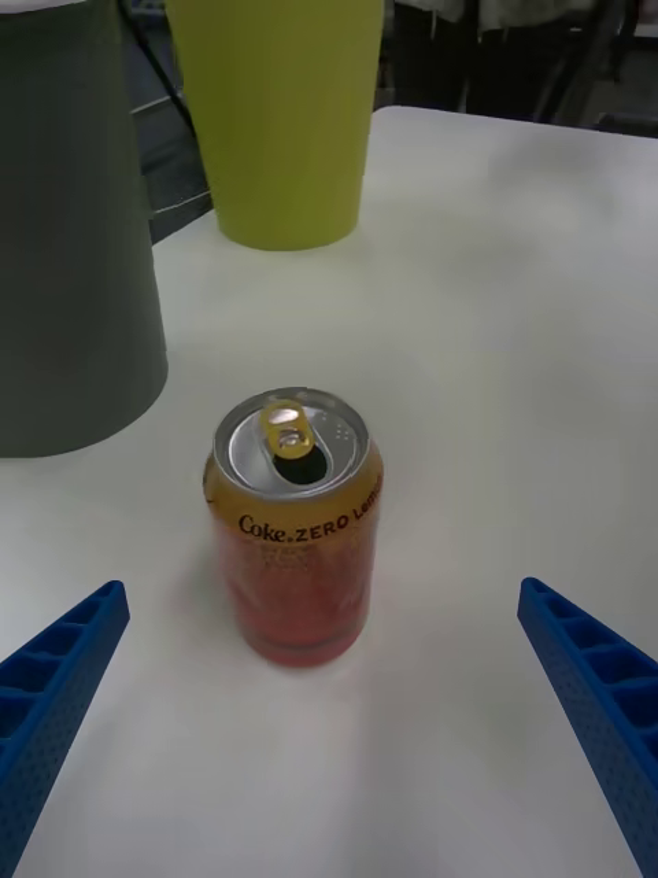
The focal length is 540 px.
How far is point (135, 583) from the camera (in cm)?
29.0
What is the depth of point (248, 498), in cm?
17.5
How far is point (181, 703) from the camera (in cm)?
24.8
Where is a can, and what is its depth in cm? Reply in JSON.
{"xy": [294, 501], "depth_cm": 17.3}
